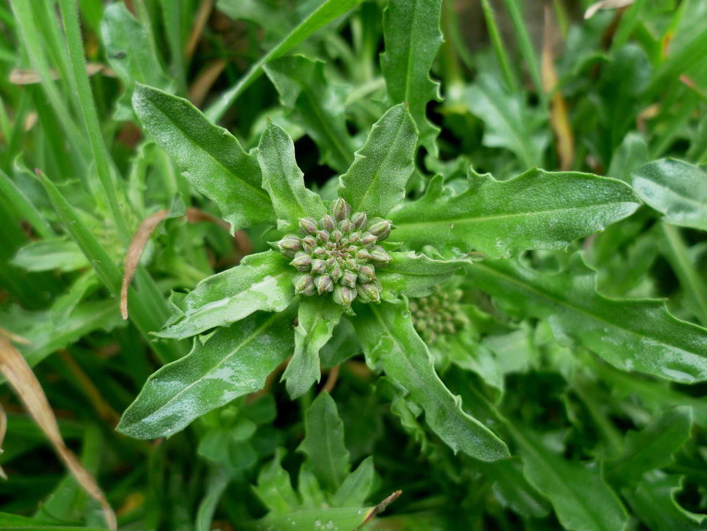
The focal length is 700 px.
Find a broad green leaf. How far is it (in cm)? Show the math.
Location: (513, 212)
Edges: (395, 223), (636, 199)
Apparent size = sqrt((636 - 395)**2 + (223 - 199)**2) = 242 px
Physical size ~ 3.7 cm
Depth = focal length * physical size / apparent size = 700 * 3.7 / 242 = 10.7 cm
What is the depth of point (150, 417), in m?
0.098
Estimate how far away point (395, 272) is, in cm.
10.8
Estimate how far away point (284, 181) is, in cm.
10.5
